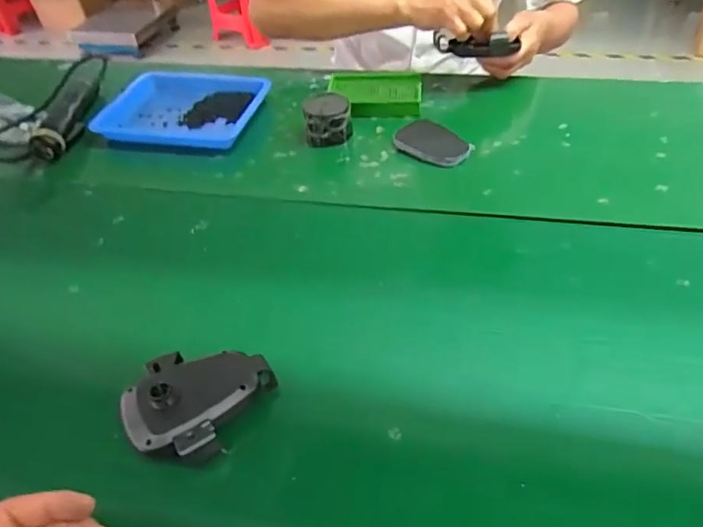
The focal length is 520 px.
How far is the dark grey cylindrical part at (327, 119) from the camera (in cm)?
71.3
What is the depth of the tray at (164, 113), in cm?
79.7
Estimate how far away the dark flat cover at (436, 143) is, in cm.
68.6
